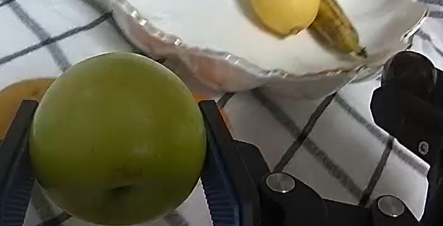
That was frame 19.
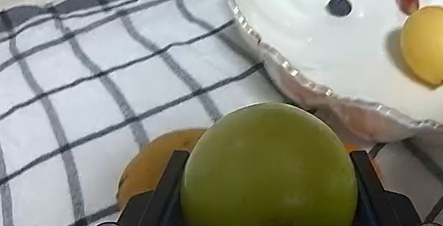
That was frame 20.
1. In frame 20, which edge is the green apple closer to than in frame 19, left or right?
right
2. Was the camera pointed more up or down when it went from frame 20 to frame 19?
down
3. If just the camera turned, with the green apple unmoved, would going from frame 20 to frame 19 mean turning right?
yes
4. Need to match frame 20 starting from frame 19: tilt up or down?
up
